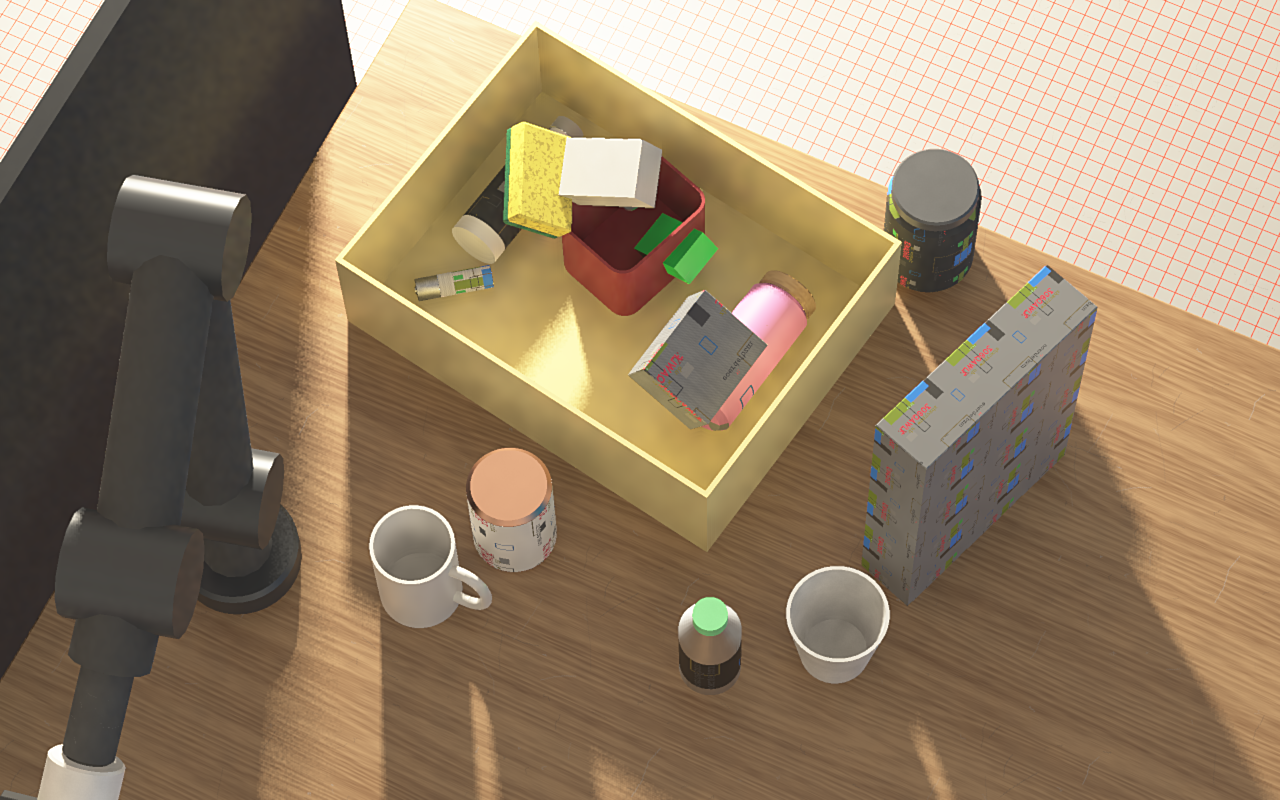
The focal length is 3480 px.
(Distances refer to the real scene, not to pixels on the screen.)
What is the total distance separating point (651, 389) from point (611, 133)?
32.5 centimetres

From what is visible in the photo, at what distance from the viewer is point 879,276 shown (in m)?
3.065

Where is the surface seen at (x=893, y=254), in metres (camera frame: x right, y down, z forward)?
(0.223, -0.128, 3.065)

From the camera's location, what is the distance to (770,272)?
3132 mm

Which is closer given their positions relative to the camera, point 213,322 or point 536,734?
point 213,322

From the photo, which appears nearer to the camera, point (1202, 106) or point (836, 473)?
point (836, 473)

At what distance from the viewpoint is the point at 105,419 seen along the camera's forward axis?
3.296 meters

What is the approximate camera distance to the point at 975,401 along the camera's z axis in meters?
2.806

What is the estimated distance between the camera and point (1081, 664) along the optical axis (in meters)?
3.021

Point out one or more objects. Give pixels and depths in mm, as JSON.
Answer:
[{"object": "bin", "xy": [617, 236], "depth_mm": 3202}, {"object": "can", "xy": [511, 509], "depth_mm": 2974}]

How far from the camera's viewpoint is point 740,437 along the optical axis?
3.116 metres

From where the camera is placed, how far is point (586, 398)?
3.136m

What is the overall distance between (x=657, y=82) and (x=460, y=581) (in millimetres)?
1201

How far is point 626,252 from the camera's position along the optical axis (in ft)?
10.482

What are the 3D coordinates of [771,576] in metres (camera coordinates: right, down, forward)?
(0.116, 0.155, 3.062)

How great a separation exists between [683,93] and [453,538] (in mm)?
1238

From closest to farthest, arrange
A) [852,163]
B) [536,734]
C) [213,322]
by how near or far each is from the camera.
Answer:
[213,322] → [536,734] → [852,163]

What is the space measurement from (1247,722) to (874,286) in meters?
0.498
